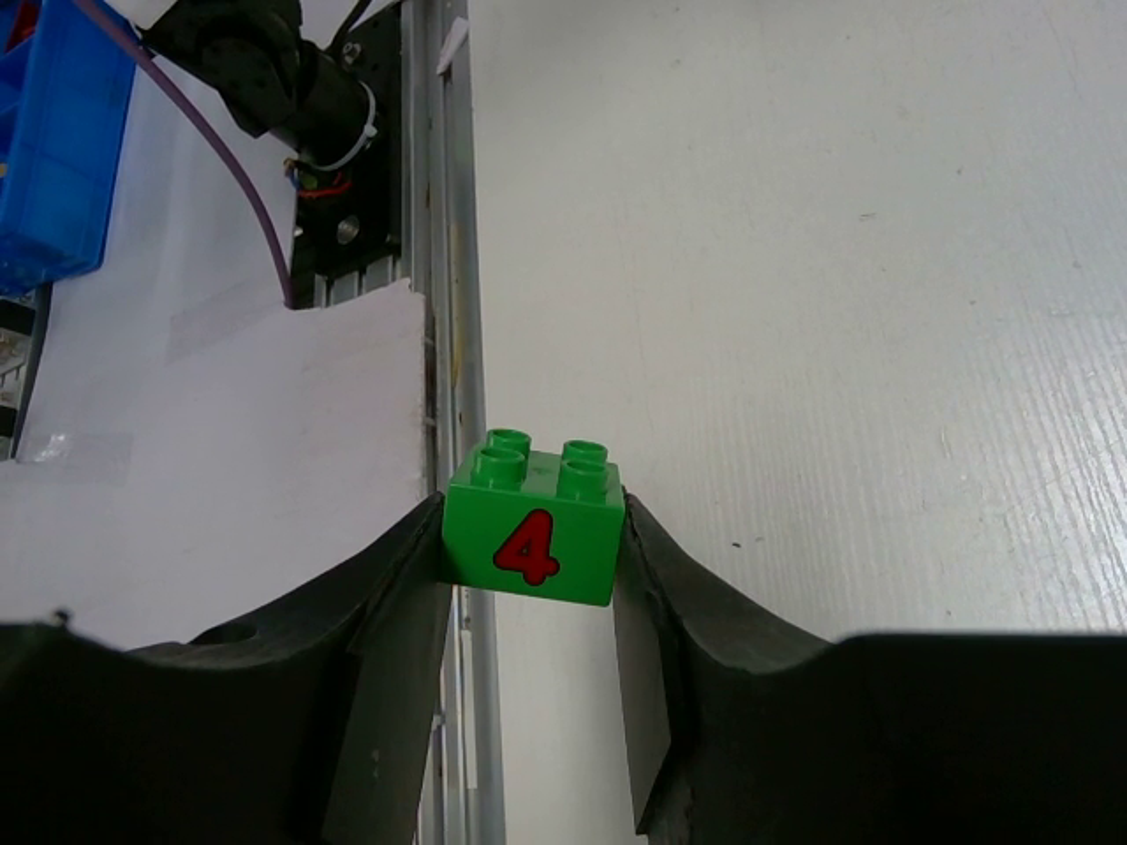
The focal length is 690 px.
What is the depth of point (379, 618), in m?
0.08
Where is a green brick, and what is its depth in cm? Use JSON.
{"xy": [502, 492], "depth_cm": 12.1}
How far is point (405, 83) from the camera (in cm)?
47.2
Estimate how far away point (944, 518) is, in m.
0.25
